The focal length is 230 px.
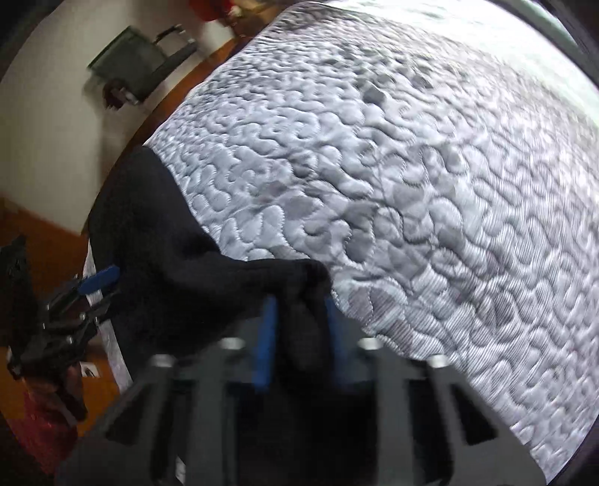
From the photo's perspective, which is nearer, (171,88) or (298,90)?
(298,90)

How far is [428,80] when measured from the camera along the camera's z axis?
168 millimetres

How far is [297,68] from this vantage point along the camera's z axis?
243 mm

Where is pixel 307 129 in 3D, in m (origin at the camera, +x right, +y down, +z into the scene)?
(0.006, -0.107, 0.192)

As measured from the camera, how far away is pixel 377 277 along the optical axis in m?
0.14

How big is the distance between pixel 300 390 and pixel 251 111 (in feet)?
0.91

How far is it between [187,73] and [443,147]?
2063 millimetres

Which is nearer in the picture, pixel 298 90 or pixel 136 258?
pixel 136 258

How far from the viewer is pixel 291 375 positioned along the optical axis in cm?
10.4

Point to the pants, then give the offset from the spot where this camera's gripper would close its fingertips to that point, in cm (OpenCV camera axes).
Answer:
(195,277), offset (-6.7, -1.7, 0.2)

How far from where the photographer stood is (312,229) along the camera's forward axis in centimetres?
15.8

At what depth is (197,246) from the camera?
0.15 meters

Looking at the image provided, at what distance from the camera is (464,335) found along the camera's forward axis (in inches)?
4.22

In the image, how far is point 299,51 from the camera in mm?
262

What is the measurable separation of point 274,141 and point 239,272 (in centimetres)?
13.5

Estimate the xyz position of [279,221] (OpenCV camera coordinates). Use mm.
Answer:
(-16, -18, 170)

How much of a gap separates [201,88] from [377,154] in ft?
1.21

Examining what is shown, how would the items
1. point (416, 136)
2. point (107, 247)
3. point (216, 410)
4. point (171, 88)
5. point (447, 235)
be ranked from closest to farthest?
point (216, 410), point (447, 235), point (416, 136), point (107, 247), point (171, 88)

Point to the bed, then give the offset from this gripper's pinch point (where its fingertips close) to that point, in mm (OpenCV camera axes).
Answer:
[431,187], offset (90, -77, 9)
